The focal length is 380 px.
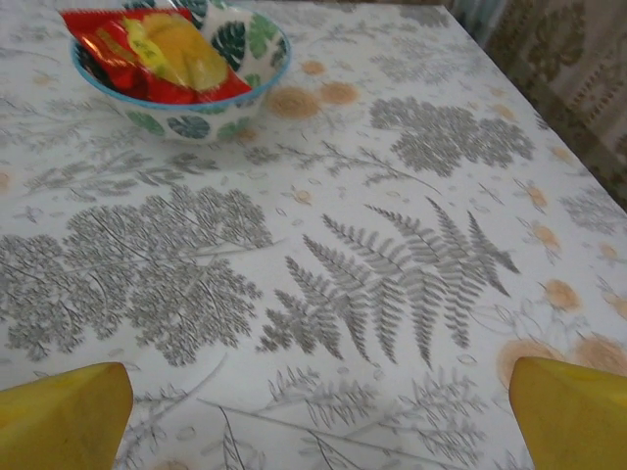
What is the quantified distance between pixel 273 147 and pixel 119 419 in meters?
0.20

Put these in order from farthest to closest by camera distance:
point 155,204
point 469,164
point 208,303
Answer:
point 469,164
point 155,204
point 208,303

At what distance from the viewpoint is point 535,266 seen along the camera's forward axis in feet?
0.75

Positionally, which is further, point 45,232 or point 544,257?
point 544,257

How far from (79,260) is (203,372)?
88 millimetres

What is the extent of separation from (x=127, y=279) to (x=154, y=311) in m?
0.02

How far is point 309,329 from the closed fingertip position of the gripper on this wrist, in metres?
0.10

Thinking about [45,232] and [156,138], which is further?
[156,138]

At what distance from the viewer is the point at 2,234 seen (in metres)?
0.20

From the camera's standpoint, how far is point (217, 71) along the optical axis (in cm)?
22.8

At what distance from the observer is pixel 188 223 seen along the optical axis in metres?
0.21

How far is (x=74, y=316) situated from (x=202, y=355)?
0.205 ft

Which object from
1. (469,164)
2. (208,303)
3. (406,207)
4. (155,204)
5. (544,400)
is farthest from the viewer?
(469,164)

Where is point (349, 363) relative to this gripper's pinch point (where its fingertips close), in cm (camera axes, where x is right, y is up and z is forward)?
(1.4, -2.5, 8.6)

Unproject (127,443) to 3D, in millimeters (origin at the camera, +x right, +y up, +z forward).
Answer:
(-74, -82, 149)

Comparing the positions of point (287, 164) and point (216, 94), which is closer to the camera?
point (216, 94)

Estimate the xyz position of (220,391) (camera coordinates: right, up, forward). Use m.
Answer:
(-0.041, -0.068, 0.165)

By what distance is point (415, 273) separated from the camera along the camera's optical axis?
0.704 feet

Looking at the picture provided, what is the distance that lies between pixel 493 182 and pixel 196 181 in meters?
0.20

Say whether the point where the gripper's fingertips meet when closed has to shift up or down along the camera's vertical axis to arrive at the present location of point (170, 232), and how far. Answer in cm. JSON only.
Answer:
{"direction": "up", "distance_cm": 3.7}

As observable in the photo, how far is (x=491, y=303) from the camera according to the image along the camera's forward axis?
0.687 ft

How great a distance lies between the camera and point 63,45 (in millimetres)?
298

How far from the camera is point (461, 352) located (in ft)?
0.62

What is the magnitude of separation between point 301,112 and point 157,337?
0.620ft

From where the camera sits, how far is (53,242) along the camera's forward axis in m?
0.20

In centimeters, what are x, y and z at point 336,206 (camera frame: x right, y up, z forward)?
(1.2, 1.8, 23.6)

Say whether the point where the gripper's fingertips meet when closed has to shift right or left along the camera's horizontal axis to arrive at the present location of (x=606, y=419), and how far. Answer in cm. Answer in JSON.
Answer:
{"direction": "right", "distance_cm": 4.8}
